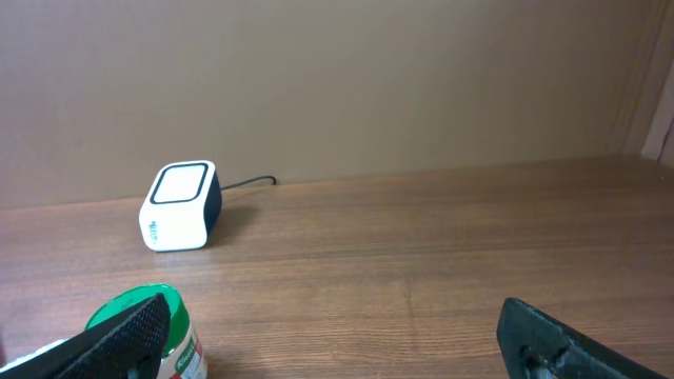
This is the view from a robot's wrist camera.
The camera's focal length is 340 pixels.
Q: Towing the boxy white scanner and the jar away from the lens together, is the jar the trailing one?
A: yes
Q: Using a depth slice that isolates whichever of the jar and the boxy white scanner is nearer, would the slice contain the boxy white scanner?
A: no
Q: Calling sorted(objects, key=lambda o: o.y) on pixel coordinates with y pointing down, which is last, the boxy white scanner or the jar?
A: the jar
